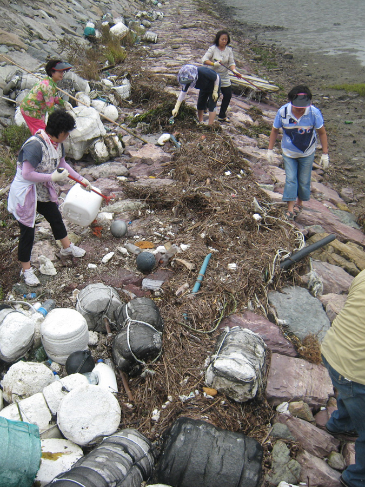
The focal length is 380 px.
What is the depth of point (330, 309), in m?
3.832
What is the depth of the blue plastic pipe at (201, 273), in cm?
371.7
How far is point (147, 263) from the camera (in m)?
3.922
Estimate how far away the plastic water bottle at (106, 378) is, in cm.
286.9
